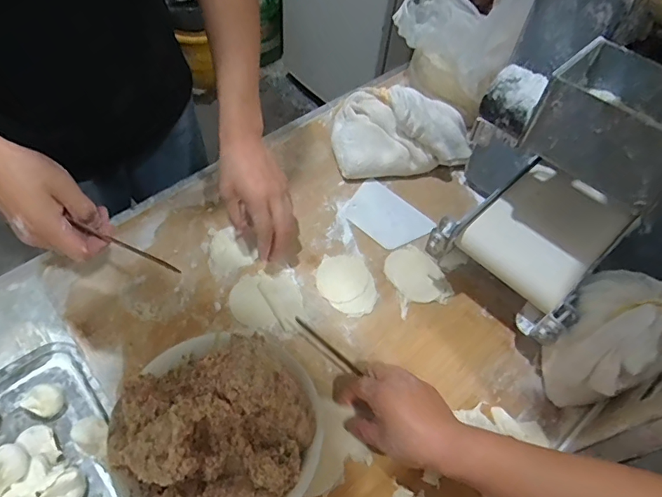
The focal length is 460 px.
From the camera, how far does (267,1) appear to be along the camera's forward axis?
77.31 inches

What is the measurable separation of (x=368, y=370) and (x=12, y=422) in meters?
0.405

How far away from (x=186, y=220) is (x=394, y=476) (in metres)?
0.424

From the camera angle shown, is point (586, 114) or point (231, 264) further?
point (231, 264)

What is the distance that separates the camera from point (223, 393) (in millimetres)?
376

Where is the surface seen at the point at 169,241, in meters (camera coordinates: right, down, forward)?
(-0.220, -0.009, 0.615)

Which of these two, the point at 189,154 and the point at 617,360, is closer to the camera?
the point at 617,360

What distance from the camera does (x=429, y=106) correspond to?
681mm

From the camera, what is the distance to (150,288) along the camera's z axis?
574 mm

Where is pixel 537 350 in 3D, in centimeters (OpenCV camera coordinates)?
(24.4, 12.2, 54.1)

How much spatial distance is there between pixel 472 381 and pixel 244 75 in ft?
1.461

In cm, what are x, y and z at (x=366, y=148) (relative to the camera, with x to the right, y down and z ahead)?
(5.2, -14.6, 68.3)

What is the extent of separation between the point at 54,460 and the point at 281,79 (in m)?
1.863

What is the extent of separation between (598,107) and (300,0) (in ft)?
5.330

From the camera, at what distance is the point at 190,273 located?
590 mm

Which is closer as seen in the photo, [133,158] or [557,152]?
[557,152]

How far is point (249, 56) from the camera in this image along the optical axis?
1.777 ft

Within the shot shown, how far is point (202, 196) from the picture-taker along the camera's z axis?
0.668m

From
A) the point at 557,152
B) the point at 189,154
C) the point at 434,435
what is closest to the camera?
the point at 434,435

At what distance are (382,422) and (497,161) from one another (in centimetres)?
39.4

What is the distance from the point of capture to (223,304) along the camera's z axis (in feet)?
1.863

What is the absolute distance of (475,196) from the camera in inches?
27.42

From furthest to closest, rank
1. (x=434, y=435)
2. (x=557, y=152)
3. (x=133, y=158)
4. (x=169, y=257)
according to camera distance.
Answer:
(x=133, y=158) > (x=169, y=257) > (x=557, y=152) > (x=434, y=435)
